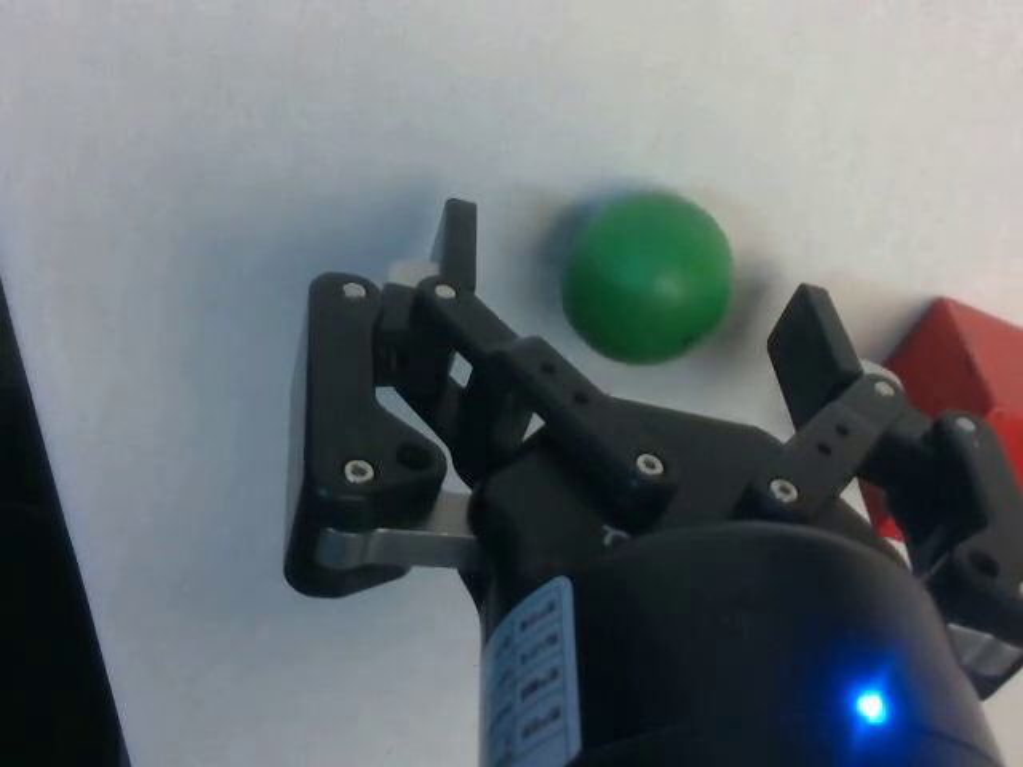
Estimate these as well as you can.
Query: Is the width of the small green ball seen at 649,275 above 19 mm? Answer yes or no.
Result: yes
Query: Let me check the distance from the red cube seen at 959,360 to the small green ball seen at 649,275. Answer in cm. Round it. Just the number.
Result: 9
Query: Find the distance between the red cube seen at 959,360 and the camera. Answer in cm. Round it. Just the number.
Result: 25
